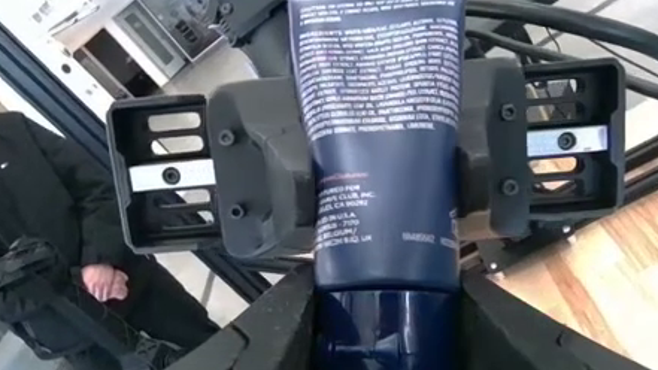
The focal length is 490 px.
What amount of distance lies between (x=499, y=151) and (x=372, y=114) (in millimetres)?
72

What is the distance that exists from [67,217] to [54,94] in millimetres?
702

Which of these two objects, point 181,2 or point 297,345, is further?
point 181,2

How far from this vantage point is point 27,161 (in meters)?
1.15

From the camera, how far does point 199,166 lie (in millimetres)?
174

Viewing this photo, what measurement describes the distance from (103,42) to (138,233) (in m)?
5.04

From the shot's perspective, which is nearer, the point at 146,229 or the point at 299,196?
the point at 299,196

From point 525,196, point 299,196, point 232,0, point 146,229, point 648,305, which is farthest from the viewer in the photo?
point 648,305

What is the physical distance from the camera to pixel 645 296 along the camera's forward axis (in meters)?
0.53

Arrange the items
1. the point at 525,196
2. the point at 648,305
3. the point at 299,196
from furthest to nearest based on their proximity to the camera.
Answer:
the point at 648,305 > the point at 525,196 > the point at 299,196

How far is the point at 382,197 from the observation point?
9.4cm

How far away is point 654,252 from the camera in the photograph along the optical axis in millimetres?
561

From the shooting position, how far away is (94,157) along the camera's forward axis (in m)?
0.58

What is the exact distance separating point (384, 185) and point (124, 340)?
85.8cm

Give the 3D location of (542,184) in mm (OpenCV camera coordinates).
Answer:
(81, 0, 183)

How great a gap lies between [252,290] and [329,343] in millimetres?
627

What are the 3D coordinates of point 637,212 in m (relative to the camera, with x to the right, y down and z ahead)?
(0.398, 0.036, 0.613)

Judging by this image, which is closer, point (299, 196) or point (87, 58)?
point (299, 196)

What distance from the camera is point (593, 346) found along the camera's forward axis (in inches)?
2.63

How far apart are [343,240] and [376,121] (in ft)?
0.09

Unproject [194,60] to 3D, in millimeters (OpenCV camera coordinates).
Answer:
(-1335, -1238, 4879)

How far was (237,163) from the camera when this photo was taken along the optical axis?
0.16 metres

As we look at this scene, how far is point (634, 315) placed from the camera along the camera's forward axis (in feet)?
1.71
